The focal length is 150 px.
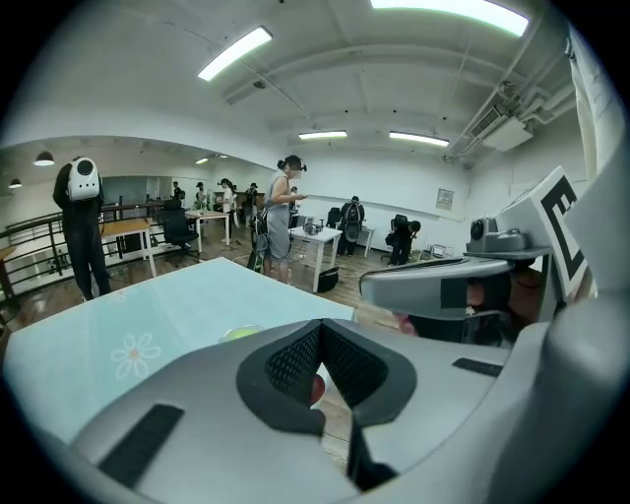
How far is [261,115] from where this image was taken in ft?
9.466

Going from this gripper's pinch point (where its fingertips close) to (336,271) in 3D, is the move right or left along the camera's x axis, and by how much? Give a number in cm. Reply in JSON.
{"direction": "right", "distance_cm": 26.5}

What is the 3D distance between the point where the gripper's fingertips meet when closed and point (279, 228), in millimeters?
1427

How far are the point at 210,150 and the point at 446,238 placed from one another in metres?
6.237

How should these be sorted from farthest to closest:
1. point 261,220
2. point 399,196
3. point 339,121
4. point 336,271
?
1. point 399,196
2. point 339,121
3. point 336,271
4. point 261,220

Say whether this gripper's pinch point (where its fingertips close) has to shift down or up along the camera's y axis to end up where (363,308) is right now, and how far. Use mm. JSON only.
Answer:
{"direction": "down", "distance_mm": 662}

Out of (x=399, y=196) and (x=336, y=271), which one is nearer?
(x=336, y=271)

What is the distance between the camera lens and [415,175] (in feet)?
11.308

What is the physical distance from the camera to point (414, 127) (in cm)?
231.9

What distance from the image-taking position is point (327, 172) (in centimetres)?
441.5

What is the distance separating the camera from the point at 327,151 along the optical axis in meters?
4.242

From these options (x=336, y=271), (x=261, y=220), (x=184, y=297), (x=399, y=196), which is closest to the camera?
(x=184, y=297)

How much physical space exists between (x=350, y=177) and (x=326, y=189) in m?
0.857

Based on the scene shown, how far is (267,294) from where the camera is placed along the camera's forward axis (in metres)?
0.554

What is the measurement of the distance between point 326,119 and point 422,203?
3368 millimetres

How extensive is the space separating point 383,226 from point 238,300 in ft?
14.371

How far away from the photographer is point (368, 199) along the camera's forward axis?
4128 mm

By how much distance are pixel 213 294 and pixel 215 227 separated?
4.868 metres

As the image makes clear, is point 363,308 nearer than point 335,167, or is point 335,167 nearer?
point 363,308

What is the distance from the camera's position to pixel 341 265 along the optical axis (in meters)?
2.926

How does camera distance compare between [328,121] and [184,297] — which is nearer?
[184,297]

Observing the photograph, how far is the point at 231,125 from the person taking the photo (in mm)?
2447

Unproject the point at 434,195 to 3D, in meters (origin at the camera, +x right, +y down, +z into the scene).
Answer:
(3.287, -1.521, 3.360)

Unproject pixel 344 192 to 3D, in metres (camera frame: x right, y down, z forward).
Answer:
(0.850, -1.775, 4.367)

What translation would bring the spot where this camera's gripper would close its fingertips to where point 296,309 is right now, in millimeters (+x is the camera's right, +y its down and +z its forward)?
(-77, 156, 387)

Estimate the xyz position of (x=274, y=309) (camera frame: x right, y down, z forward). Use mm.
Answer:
(-145, 206, 481)

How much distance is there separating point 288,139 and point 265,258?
4.441 m
